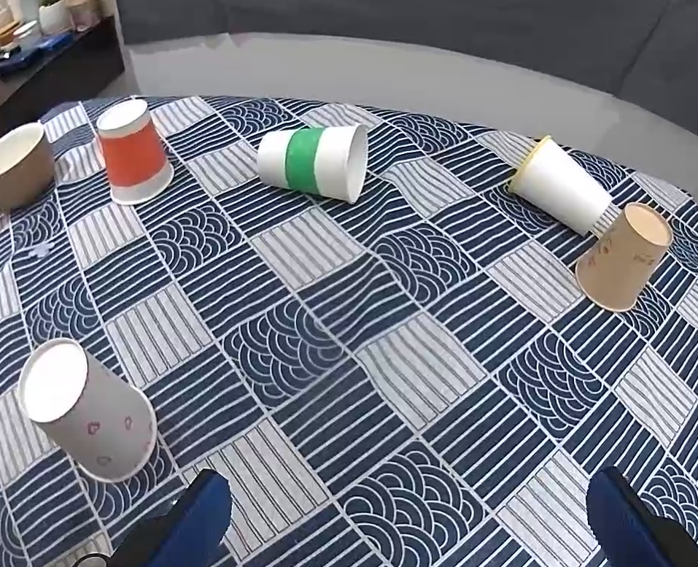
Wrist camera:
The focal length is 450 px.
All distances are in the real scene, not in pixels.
spatial distance point (441, 303) to point (510, 149)	261 mm
depth order point (630, 171) vs point (382, 270) - farther	Point (630, 171)
point (81, 49) distance from lens	635 mm
measured distance point (81, 49) to point (630, 171)	913 mm
lens-to-point (510, 149) distance	502 mm
point-to-point distance point (382, 270)–point (451, 463)	163 mm
less depth (point (451, 463) vs point (441, 303))	Point (451, 463)
depth of point (171, 268)	372 mm
